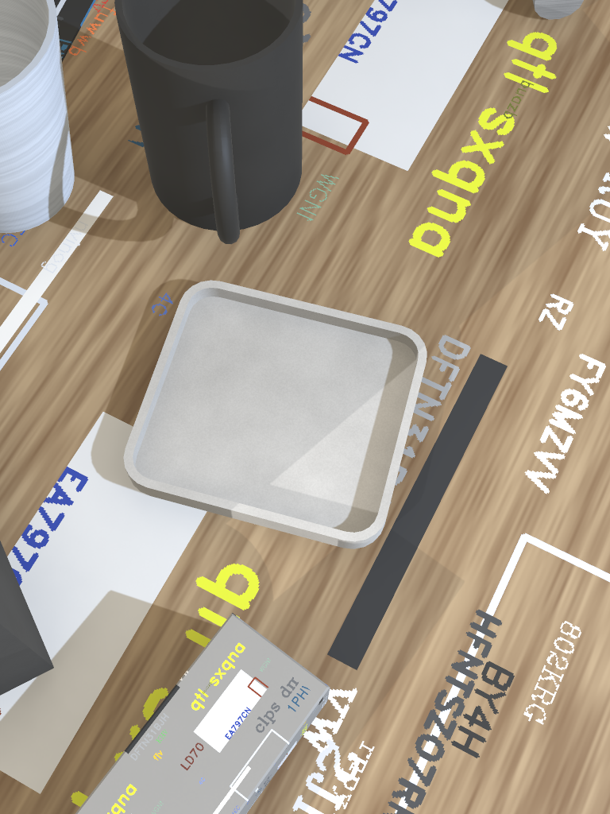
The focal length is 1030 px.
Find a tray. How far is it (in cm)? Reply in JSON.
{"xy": [278, 413], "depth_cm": 46.8}
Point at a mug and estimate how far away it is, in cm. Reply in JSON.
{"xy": [218, 105], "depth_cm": 42.0}
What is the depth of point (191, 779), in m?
0.372
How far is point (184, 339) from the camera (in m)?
0.482
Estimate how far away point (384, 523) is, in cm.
43.9
